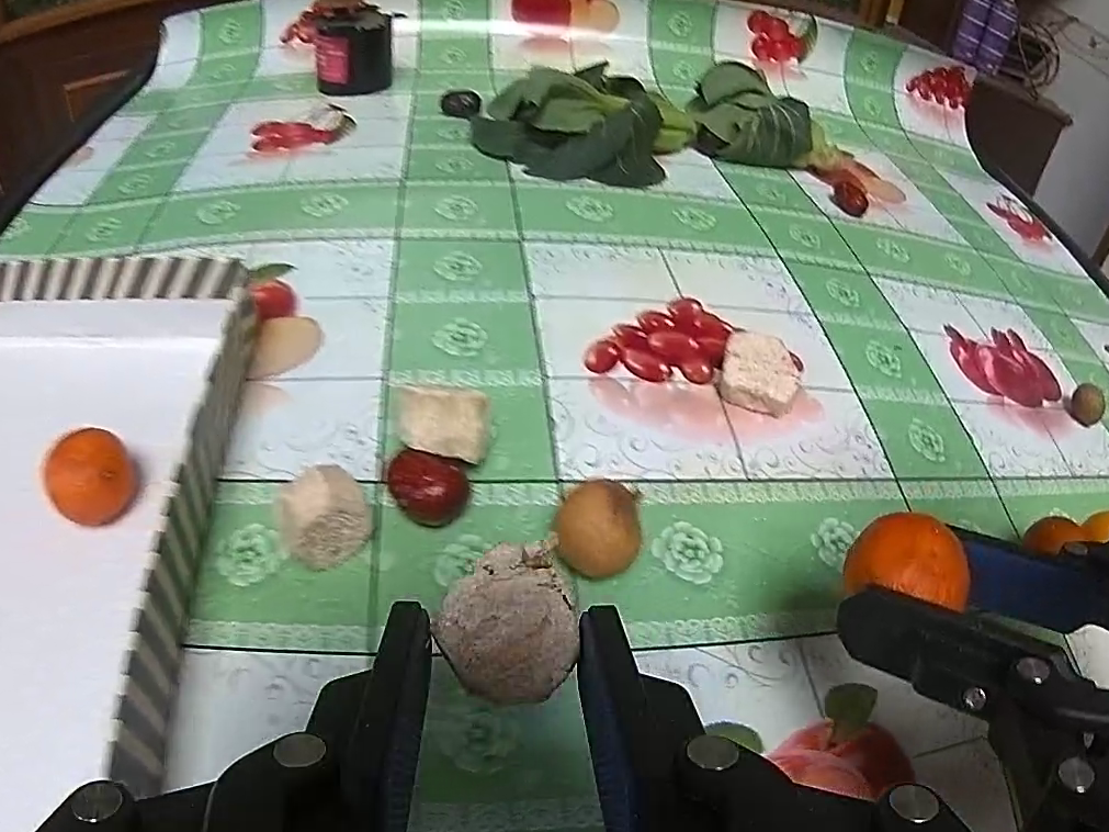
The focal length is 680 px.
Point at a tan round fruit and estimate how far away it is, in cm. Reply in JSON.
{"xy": [597, 526], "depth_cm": 18.8}
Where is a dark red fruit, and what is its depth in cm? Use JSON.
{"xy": [429, 484], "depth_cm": 20.1}
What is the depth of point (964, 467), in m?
0.245
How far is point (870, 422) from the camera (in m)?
0.255
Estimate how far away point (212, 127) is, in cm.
39.5
